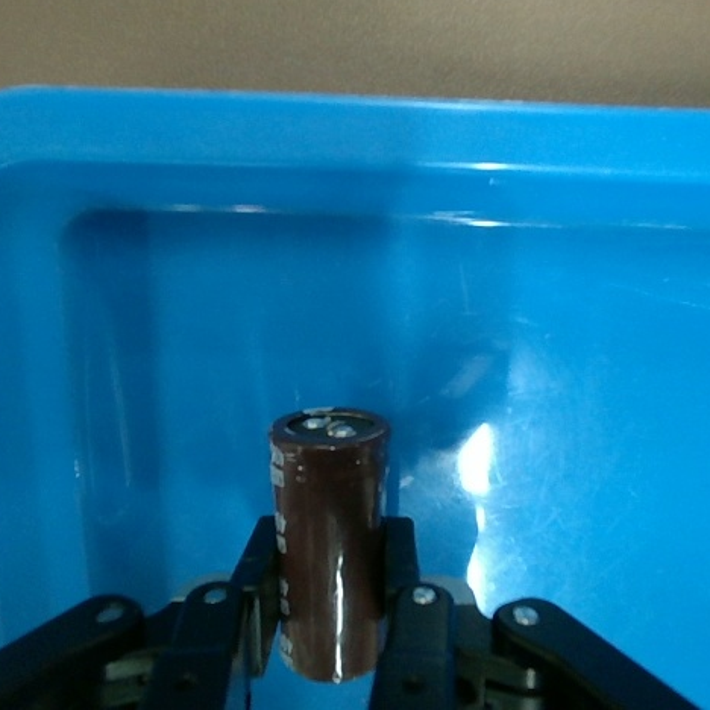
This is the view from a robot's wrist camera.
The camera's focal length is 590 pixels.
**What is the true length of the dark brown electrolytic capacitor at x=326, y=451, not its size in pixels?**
6.5 cm

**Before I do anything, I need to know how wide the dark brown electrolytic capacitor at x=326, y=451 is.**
2.4 cm

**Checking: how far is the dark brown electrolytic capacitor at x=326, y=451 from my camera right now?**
13.1 cm

